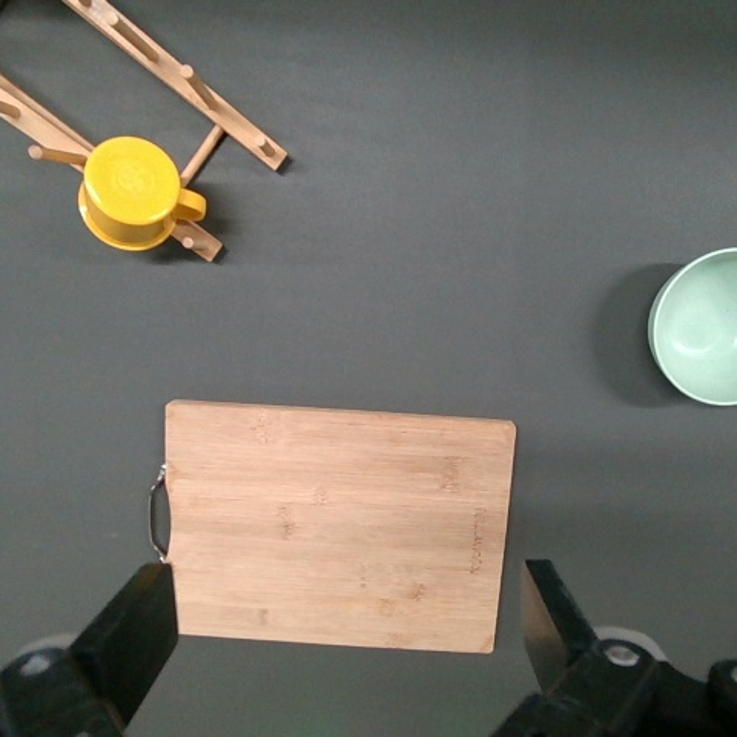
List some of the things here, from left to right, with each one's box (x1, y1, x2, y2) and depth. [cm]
yellow mug: [78, 137, 207, 252]; 43.9 cm
wooden cutting board: [166, 401, 516, 653]; 57.6 cm

